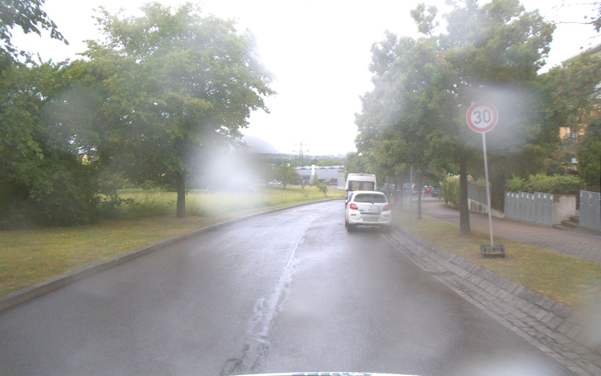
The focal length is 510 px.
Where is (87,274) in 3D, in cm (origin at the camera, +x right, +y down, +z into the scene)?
(-363, 141, 840)

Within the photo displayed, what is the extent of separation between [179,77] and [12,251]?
7.69 metres

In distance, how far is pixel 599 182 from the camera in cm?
1918

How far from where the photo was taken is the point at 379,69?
14.9 meters

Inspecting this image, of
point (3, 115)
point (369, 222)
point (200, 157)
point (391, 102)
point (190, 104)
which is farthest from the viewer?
point (200, 157)

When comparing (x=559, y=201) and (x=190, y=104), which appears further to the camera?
(x=559, y=201)

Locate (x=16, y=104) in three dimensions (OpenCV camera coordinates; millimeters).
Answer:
(-3729, -989, 6531)

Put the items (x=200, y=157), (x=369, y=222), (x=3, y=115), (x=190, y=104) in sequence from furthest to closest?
(x=200, y=157)
(x=369, y=222)
(x=190, y=104)
(x=3, y=115)

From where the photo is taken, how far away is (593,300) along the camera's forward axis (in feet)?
19.2

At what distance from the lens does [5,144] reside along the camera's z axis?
251 inches

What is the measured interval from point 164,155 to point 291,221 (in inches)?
267

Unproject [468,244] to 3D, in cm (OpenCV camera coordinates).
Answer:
(376, 130, 1167)

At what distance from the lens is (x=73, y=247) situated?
11520 millimetres

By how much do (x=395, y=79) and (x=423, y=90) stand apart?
34.7 inches

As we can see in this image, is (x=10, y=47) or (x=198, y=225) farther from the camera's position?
(x=198, y=225)

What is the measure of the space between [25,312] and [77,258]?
383cm

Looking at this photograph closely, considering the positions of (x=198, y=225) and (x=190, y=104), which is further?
(x=198, y=225)

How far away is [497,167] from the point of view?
10775mm

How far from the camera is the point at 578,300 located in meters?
5.97

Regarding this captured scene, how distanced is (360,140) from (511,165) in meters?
17.3

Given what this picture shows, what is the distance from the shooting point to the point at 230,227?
19664 millimetres

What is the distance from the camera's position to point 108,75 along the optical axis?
15.7 meters

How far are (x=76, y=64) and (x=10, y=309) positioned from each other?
13.4 metres
